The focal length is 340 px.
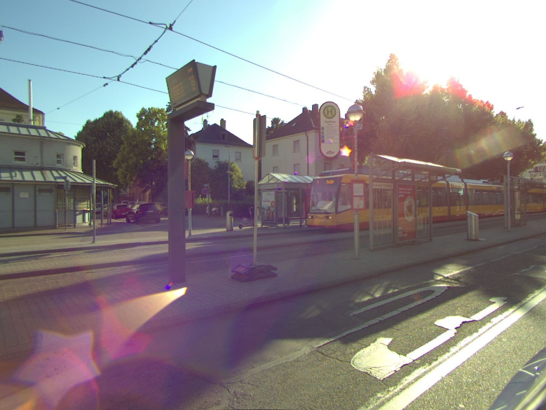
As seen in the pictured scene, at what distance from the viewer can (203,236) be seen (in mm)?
14199

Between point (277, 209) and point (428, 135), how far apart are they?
62.7ft

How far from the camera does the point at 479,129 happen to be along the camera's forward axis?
35.8m

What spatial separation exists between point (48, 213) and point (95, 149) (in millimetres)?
46636

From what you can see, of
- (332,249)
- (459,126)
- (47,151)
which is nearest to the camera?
(332,249)

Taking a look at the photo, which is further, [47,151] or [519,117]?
[519,117]

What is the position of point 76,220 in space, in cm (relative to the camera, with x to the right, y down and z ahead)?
(-1279, 99, 2156)

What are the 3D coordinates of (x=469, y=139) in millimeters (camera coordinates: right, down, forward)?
(21089, -6805, 37264)

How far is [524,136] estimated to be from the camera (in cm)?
4706

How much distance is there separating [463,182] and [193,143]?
3902 cm

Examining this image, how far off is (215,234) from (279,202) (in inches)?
332

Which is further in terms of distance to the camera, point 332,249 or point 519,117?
point 519,117

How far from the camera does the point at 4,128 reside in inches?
766

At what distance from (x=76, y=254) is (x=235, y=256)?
4789 mm

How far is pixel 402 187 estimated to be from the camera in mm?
10989

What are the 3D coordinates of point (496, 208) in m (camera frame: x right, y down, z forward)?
(20.07, 0.32, 31.35)

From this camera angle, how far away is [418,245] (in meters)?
10.8

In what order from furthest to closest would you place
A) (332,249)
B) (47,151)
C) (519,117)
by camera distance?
(519,117) → (47,151) → (332,249)

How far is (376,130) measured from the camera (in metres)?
29.8

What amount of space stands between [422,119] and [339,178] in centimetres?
1543

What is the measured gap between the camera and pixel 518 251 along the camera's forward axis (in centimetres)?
1040

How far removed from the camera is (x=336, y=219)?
1676 cm

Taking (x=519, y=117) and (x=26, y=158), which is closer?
(x=26, y=158)
